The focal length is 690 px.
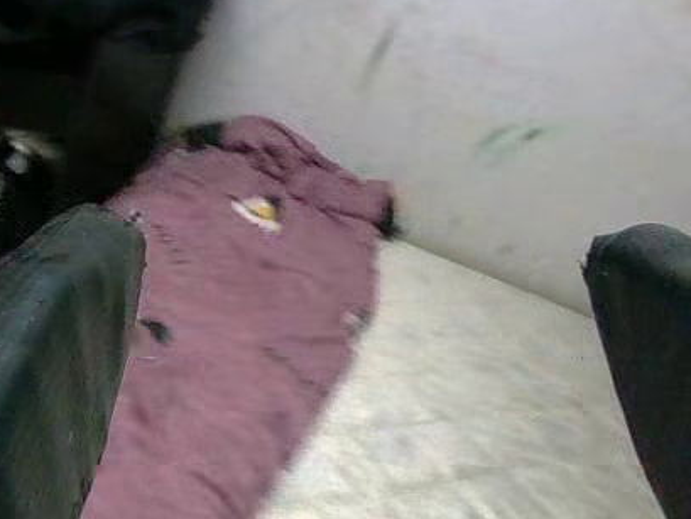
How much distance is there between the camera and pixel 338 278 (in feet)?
3.499

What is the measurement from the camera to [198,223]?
1.045 metres

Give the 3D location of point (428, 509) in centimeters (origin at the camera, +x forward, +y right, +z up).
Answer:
(71.3, 8.2, -25.0)

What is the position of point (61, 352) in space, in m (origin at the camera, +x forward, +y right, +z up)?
(0.071, -0.030, -0.010)

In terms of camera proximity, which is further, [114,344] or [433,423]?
[433,423]

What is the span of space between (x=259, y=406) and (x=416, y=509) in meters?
0.187

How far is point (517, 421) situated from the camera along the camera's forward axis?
938 mm

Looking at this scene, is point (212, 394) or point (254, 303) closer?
point (212, 394)

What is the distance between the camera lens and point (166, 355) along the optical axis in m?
0.738

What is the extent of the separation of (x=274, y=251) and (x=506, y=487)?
0.474m

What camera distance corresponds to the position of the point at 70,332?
0.072 m

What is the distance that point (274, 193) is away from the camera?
123.9 centimetres

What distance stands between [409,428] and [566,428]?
265 mm

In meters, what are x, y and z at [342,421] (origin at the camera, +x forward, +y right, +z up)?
(0.796, -0.005, -0.183)

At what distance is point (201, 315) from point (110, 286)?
2.533 ft

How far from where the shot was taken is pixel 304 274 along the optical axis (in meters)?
1.026

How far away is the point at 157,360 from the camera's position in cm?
72.3

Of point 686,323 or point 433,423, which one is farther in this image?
point 433,423

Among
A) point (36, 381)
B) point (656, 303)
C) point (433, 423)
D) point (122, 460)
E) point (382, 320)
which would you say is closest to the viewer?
point (36, 381)

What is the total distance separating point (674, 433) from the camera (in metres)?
0.084

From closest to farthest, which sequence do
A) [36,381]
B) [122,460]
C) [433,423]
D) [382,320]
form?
[36,381], [122,460], [433,423], [382,320]

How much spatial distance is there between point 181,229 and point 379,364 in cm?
35.0

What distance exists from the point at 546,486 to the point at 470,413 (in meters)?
0.127
